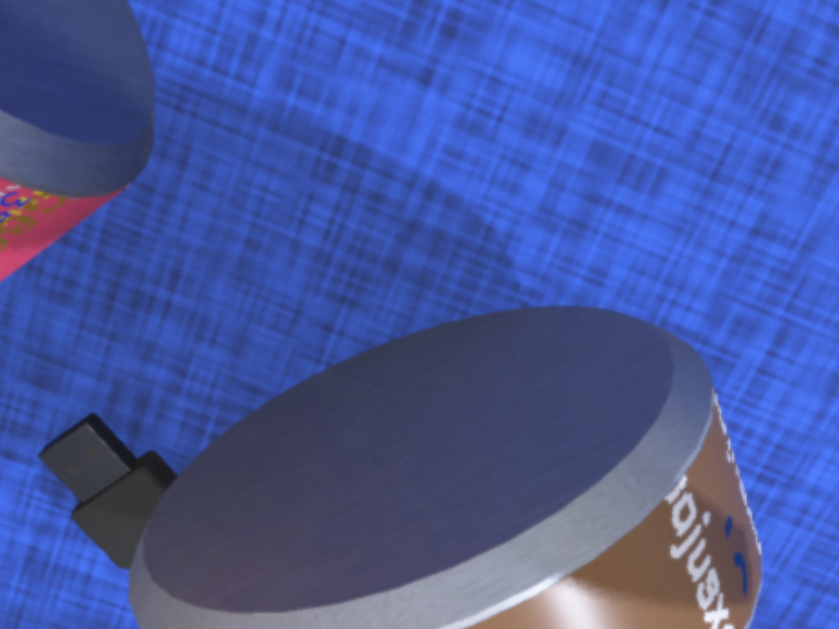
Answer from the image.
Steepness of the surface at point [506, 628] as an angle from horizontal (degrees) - 18 deg
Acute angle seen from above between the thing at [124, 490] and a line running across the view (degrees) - 53 deg
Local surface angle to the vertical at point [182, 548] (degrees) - 0 deg
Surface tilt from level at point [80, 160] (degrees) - 74 deg
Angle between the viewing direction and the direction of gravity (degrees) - 21 deg
